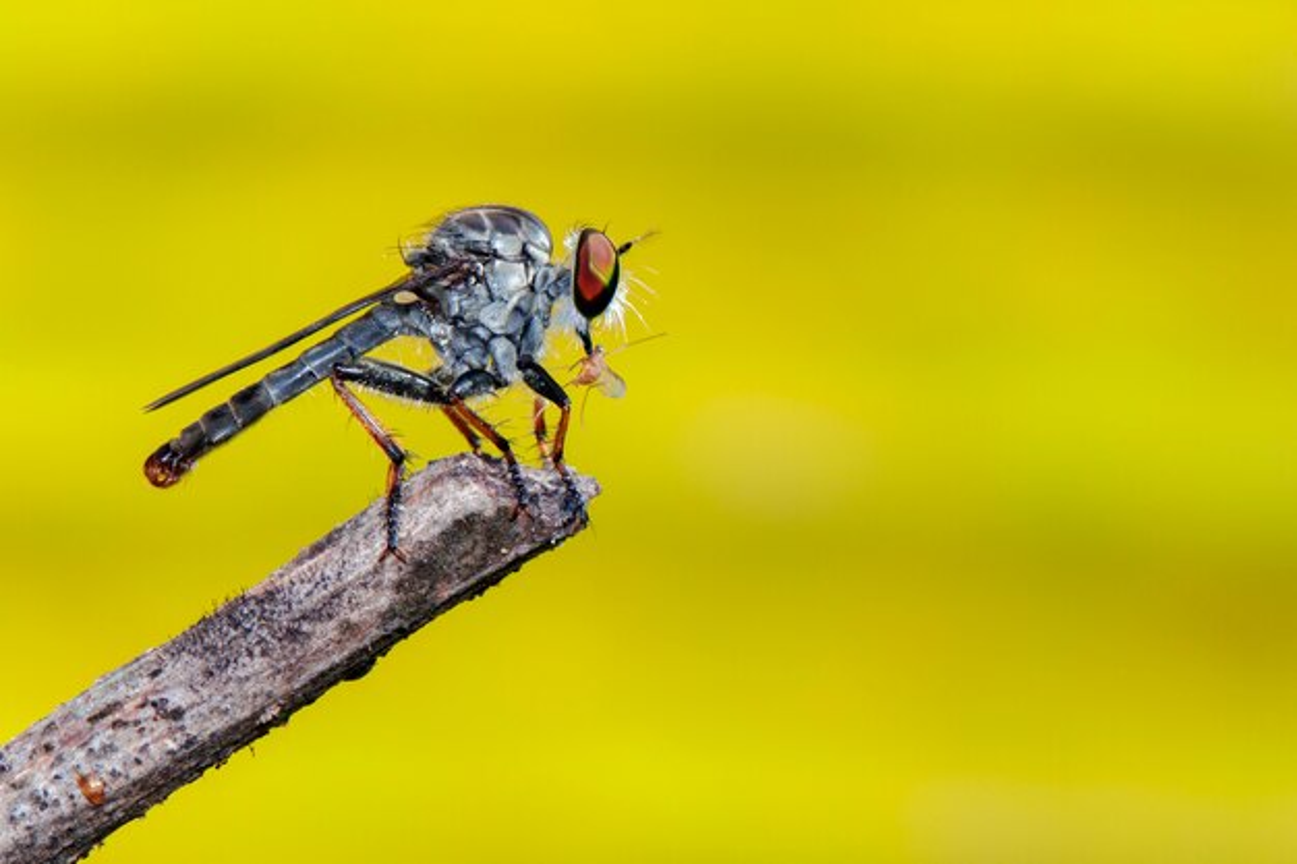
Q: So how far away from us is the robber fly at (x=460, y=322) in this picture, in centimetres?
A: About 7.7 cm.
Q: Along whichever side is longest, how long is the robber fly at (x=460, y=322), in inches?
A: About 0.6 in.
